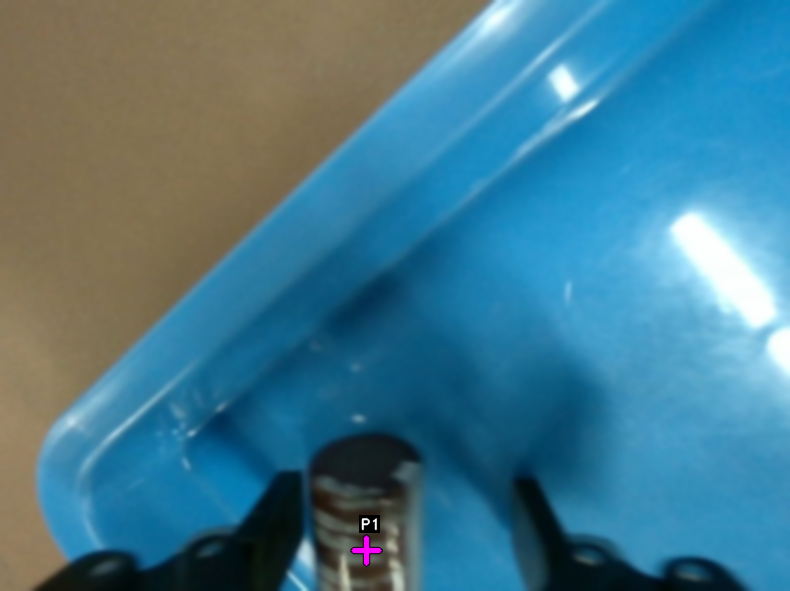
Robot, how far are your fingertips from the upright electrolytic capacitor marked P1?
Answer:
0.038 m from the fingertips.
